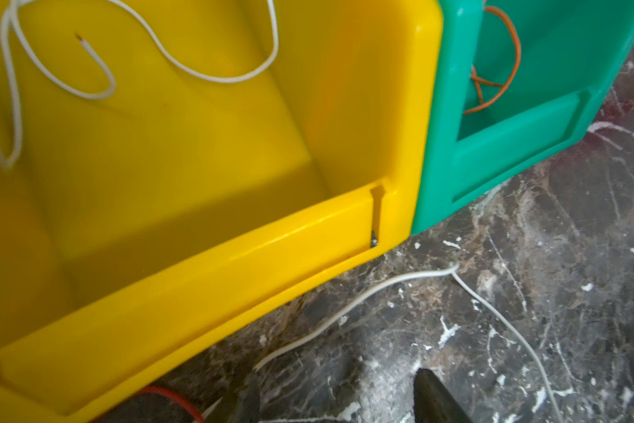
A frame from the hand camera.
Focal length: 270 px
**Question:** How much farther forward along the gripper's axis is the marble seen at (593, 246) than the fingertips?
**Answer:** 3.5 in

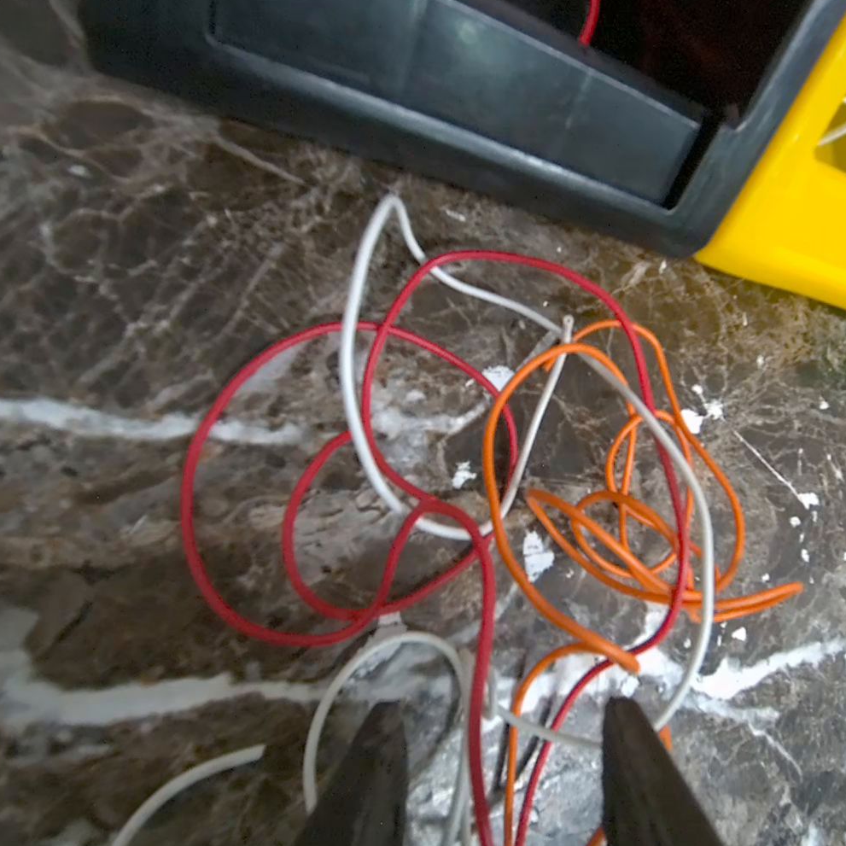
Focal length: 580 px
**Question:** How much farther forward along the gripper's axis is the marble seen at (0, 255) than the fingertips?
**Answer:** 1.2 in

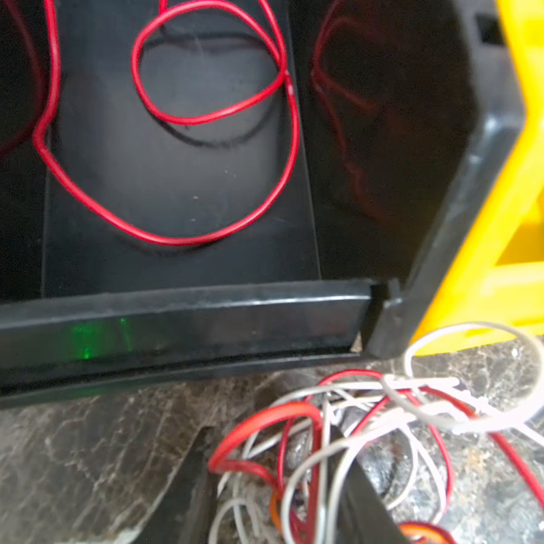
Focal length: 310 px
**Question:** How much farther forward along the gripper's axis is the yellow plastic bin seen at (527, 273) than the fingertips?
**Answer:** 0.6 in

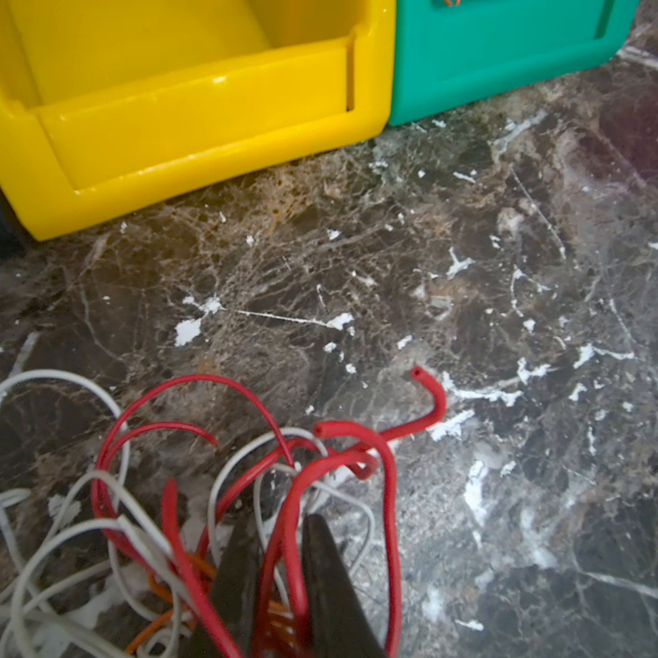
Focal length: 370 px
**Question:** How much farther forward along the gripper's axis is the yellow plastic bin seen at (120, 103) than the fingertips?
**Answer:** 1.9 in

